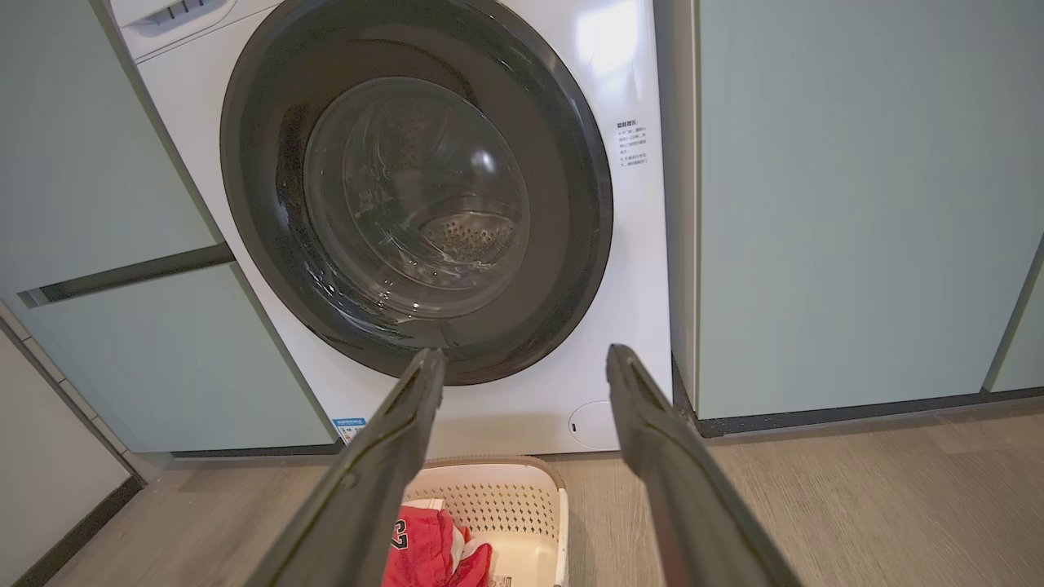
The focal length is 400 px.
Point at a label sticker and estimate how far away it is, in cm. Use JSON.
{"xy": [632, 141], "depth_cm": 43.4}
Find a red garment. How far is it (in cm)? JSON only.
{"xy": [418, 567], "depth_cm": 45.7}
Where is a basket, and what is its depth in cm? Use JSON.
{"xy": [502, 492], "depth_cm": 55.7}
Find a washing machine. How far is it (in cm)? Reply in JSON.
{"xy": [414, 137], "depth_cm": 47.3}
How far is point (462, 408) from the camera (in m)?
0.67
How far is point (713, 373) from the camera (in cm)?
58.1
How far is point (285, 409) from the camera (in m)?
0.72
